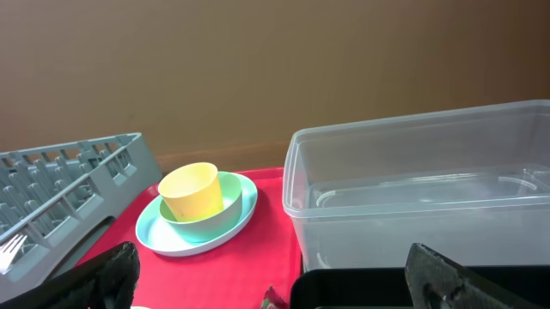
the spot at (184, 82) depth value - 0.610 m.
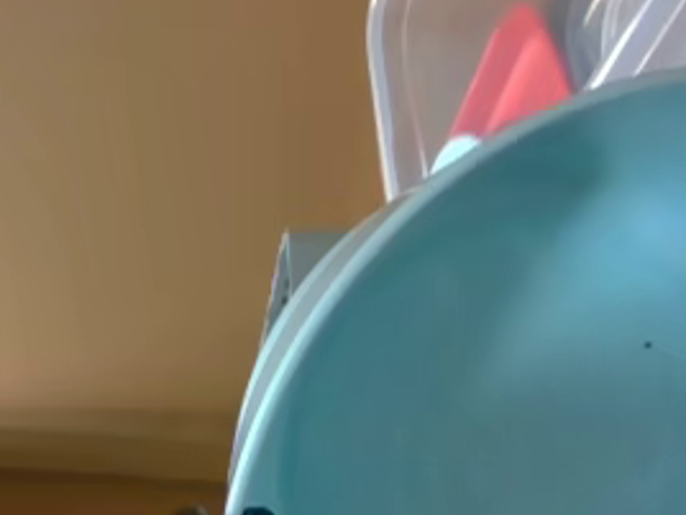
the spot at (492, 280) depth value - 0.128 m.
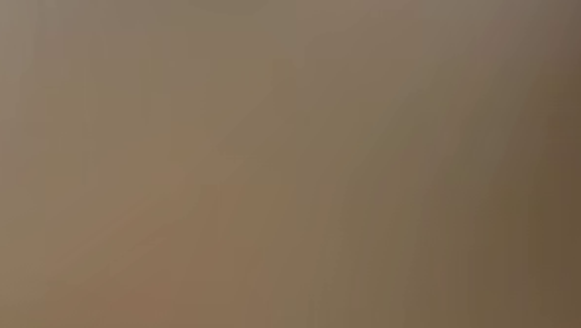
the spot at (244, 81) depth value - 0.618 m.
